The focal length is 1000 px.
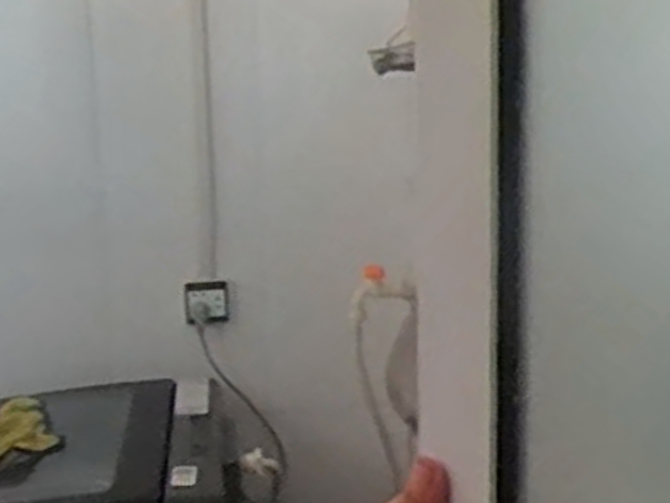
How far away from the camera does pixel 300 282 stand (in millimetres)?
1732

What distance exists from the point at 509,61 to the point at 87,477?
3.672ft

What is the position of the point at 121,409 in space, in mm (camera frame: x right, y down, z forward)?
(-351, 259, 1625)

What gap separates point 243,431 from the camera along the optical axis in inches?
63.12

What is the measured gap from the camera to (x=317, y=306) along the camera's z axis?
68.29 inches

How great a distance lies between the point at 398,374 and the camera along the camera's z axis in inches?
65.81

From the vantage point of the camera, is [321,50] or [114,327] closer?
[321,50]

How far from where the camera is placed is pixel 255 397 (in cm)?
176.4

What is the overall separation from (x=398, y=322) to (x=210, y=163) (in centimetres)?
41.6

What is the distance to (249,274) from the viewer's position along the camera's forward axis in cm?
174.0

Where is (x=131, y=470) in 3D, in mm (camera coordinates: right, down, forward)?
(-277, 298, 1349)

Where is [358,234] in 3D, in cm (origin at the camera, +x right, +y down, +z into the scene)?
(4.0, -2.9, 171.4)

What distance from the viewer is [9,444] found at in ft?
4.741

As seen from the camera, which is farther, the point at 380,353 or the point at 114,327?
the point at 114,327

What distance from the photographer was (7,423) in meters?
1.466

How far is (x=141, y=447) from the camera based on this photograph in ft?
4.597

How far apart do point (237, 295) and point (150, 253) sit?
0.566 ft

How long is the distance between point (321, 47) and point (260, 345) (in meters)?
0.528

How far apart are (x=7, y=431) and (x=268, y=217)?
0.552 meters

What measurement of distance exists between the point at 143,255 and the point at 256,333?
24.5 centimetres
